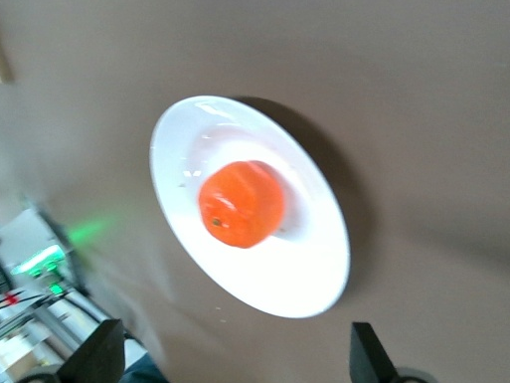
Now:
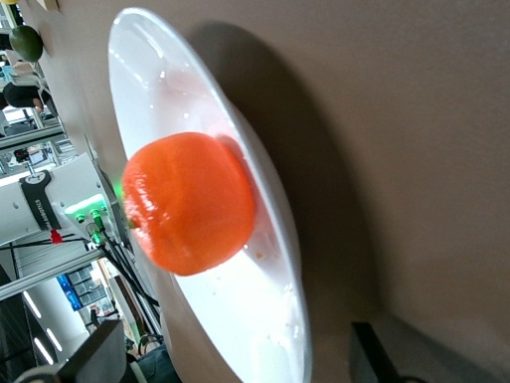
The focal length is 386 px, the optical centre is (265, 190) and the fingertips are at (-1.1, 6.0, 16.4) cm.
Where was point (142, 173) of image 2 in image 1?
[220, 189]
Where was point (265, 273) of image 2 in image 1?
[289, 240]
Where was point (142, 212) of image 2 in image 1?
[226, 212]
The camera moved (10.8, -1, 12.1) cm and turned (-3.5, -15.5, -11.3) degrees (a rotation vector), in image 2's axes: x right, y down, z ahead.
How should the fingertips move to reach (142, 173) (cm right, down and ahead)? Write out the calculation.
In image 1: (220, 189)
Lens distortion: small
Without the rotation = (220, 189) rotated by (3.5, 15.5, 11.3) degrees = (328, 167)
Parallax in x = 328 - 142 = 186 px
Pixels from centre = 328 - 265 = 63 px
Depth = (focal length · move right - pixels from centre · move ahead) / parallax = (386 · 10.8 - 63 · 12.1) / 186 = (4168.8 - 762.3) / 186 = 3406.5 / 186 = 18.3 cm
Right of the camera = (x - centre x) · depth / focal length = (142 - 265) · 18.3 / 386 = -5.8 cm
Down from the camera = (y - centre y) · depth / focal length = (173 - 190) · 18.3 / 386 = -0.8 cm
From the fingertips = (right, down, depth) - fingertips = (-5.8, -0.8, 18.3) - (-1.1, 6.0, 16.4) = (-4.7, -6.8, 1.9) cm
Between the fingers? no
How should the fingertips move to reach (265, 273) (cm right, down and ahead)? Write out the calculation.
In image 1: (289, 240)
Lens distortion: small
Without the rotation = (289, 240) rotated by (3.5, 15.5, 11.3) degrees = (388, 233)
Parallax in x = 388 - 265 = 123 px
Pixels from centre = 388 - 265 = 123 px
Depth = (focal length · move right - pixels from centre · move ahead) / parallax = (386 · 10.8 - 123 · 12.1) / 123 = (4168.8 - 1488.3) / 123 = 2680.5 / 123 = 21.8 cm
Right of the camera = (x - centre x) · depth / focal length = (265 - 265) · 21.8 / 386 = 0.0 cm
Down from the camera = (y - centre y) · depth / focal length = (273 - 190) · 21.8 / 386 = 4.7 cm
From the fingertips = (right, down, depth) - fingertips = (0.0, 4.7, 21.8) - (-1.1, 6.0, 16.4) = (1.1, -1.3, 5.4) cm
Between the fingers? no
